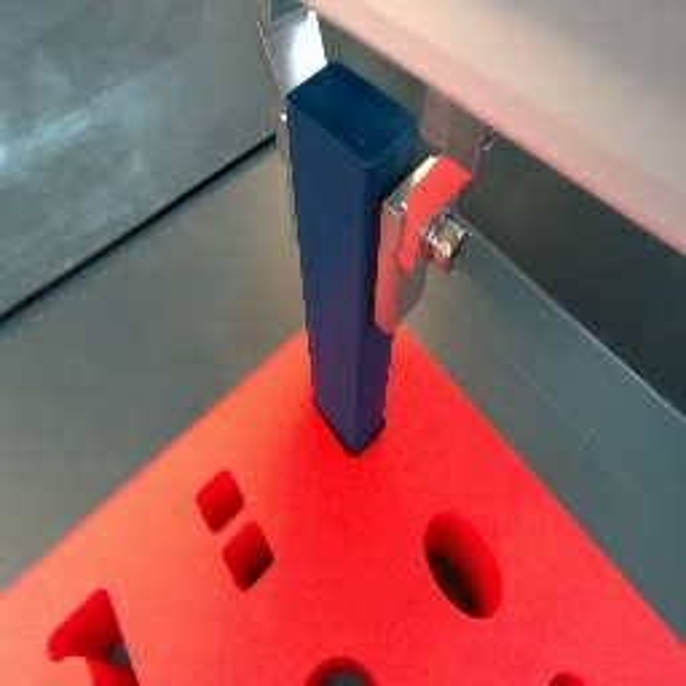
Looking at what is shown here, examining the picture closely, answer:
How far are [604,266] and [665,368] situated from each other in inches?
2.37

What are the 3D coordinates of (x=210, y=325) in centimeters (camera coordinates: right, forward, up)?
(-9.1, 30.5, 1.0)

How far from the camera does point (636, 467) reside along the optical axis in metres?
0.250

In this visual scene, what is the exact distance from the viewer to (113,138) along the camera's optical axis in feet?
1.103

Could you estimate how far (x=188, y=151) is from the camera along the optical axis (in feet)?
1.183

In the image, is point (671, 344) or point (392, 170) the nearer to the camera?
point (392, 170)

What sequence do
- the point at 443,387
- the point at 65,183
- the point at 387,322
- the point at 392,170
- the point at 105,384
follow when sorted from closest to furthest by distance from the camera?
the point at 392,170 < the point at 387,322 < the point at 443,387 < the point at 105,384 < the point at 65,183

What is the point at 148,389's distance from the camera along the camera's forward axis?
283mm

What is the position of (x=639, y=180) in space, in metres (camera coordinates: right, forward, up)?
(0.046, 0.063, 0.019)

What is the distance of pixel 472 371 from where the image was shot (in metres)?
0.283

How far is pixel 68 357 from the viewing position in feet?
0.974

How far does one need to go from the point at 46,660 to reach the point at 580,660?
0.216 metres

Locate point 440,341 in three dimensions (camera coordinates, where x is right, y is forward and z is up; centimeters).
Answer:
(7.4, 29.3, 0.1)

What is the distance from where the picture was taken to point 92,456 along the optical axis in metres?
0.263

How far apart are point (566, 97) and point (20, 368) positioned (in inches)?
13.73

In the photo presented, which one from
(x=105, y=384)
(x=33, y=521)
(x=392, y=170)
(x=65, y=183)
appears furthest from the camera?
(x=65, y=183)

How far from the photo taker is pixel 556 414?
267 mm

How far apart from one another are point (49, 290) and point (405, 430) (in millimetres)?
291

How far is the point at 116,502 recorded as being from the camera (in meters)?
0.199

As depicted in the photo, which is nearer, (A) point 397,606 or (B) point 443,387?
(A) point 397,606

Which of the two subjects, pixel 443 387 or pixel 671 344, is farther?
pixel 671 344

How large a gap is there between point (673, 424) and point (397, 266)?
0.807 ft

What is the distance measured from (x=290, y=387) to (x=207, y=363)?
9.4 cm
